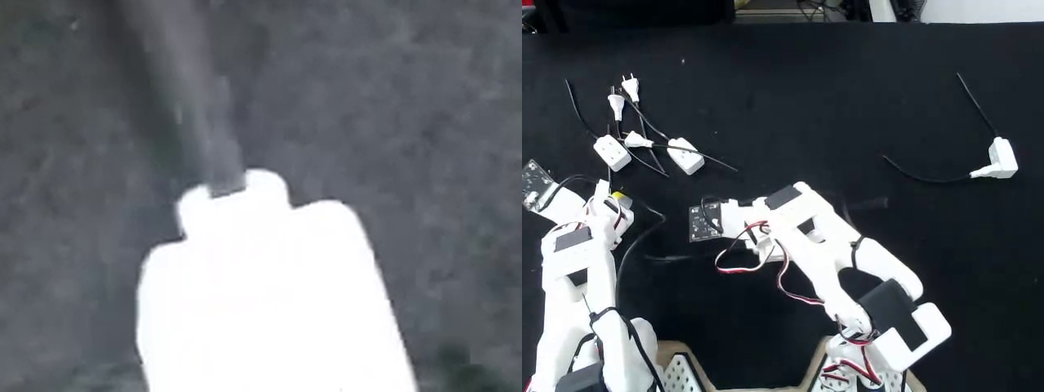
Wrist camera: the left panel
Q: For this image, is pixel (54, 208) less than 20 cm away from the camera?
A: Yes.
Q: Work out how far pixel (517, 315) is from pixel (54, 208). Tell me briefly.
A: Just about 6 cm.
Q: What's the camera's distance to pixel (102, 326)? Tell me briefly.
A: Pixel (102, 326) sits about 12 cm away.
Q: Less than 9 cm from the camera: is that where pixel (517, 315) is?
A: No.
Q: Estimate the camera's range to pixel (56, 69). Tell me briefly.
A: Looks like 11 cm.
Q: How far off is pixel (461, 144) from whoever took this picture? Tell me briefly.
A: The depth is 11 cm.
Q: What is the distance between pixel (467, 254) and pixel (202, 138), measured point to point? Tell me briefly.
A: It's about 4 cm.
Q: From where this photo was taken, how far away is pixel (467, 254)? Tell me briefly.
A: Somewhere near 12 cm.
